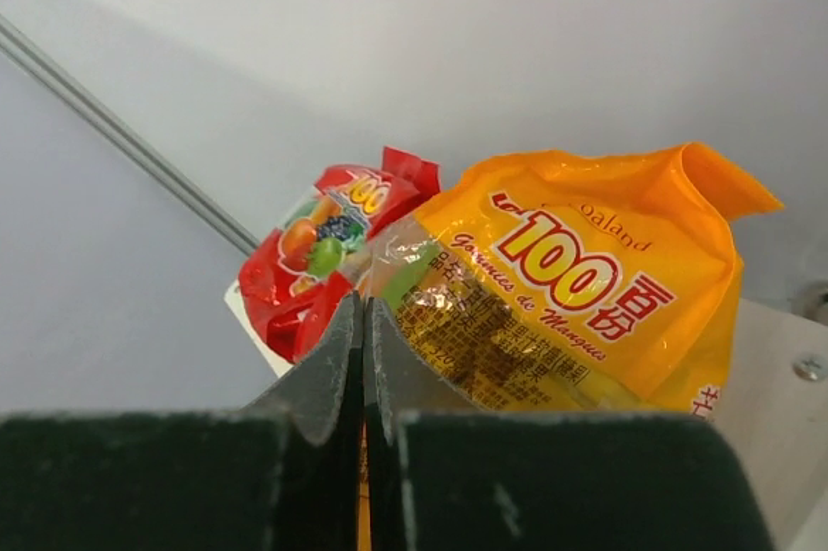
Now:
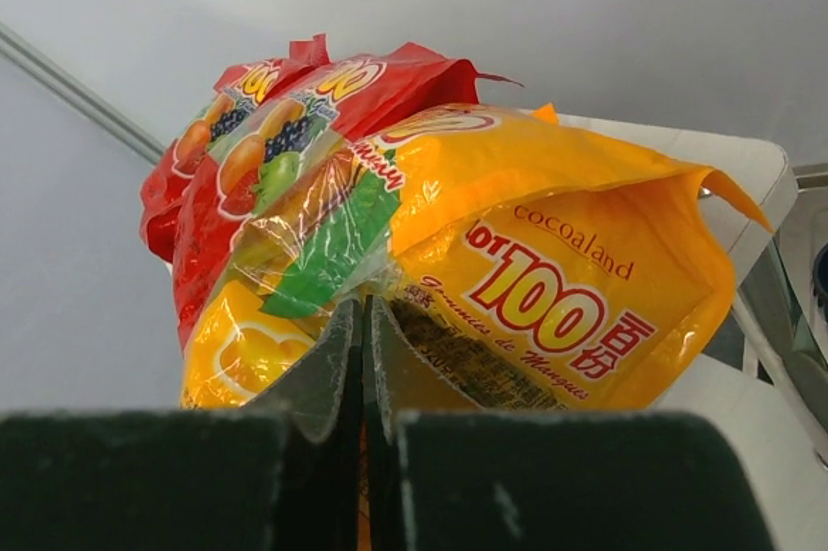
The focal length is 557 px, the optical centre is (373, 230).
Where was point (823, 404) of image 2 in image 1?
out of view
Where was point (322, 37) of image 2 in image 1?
[430, 162]
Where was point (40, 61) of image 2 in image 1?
[111, 121]
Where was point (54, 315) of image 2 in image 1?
[103, 362]
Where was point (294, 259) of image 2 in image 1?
hidden
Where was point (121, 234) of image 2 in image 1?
[169, 285]
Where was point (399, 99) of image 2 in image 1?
hidden
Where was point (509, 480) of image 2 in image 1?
on the gripper
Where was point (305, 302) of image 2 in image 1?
hidden
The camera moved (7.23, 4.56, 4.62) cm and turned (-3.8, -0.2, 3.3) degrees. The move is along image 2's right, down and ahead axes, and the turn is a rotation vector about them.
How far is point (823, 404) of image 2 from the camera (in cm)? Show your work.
Match in image 1: out of view, so can't triangulate
Depth ≈ 26.3 cm
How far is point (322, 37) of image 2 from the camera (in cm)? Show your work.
Match in image 1: (430, 162)
Lens distortion: small
Corrected for the turn = (430, 162) rotated by (3.8, 0.2, -3.3) degrees = (427, 121)
Parallax in x = 427 - 322 = 105 px
Pixels from centre = 427 - 373 = 54 px
Depth = (focal length · move right - pixels from centre · move ahead) / parallax = (557 · 7.23 - 54 · 4.62) / 105 = (4027.11 - 249.48) / 105 = 3777.63 / 105 = 36.0 cm
